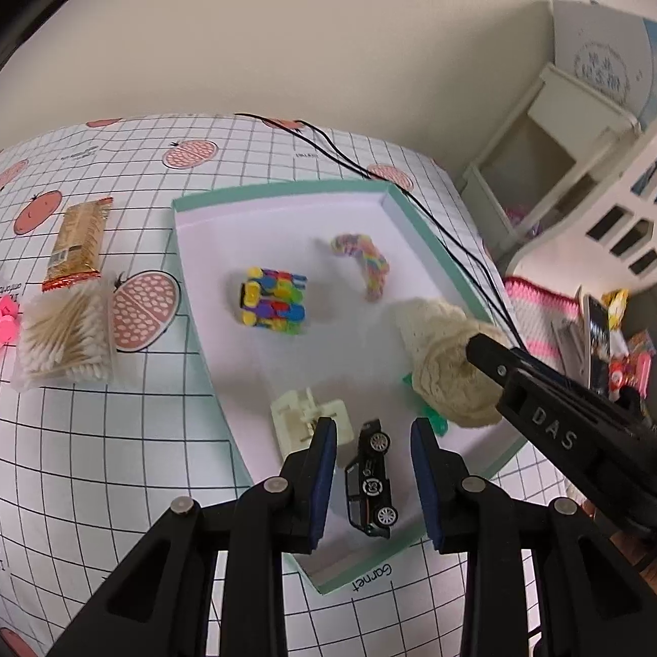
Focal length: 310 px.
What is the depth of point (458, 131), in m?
0.445
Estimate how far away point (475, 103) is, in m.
0.391
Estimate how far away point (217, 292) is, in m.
0.205
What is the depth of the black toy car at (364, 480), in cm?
17.6
